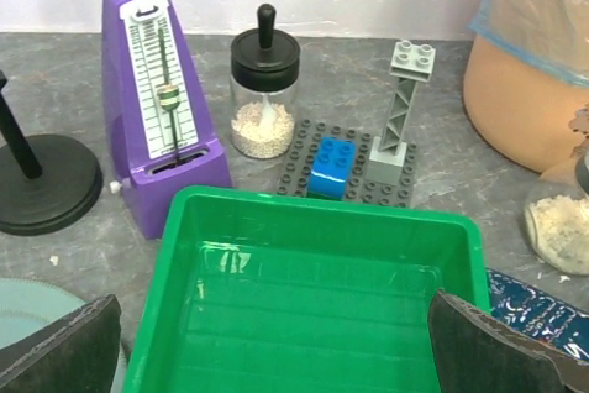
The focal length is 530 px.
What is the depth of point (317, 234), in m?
0.453
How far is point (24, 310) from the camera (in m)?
0.414
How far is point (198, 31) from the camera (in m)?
0.654
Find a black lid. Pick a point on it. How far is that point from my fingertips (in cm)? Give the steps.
Where the fingertips would meet: at (274, 311), depth ≈ 14.9 cm
Black lid: at (264, 48), depth ≈ 46.3 cm
Forward = object depth - fingertip depth = 46.3 - 14.9 = 31.4 cm
Right of the fingertips ≈ -1.3 cm
Down from the fingertips ≈ -18.7 cm
Straight-line distance = √(forward² + right² + down²) = √(31.4² + (-1.3)² + (-18.7)²) = 36.6 cm
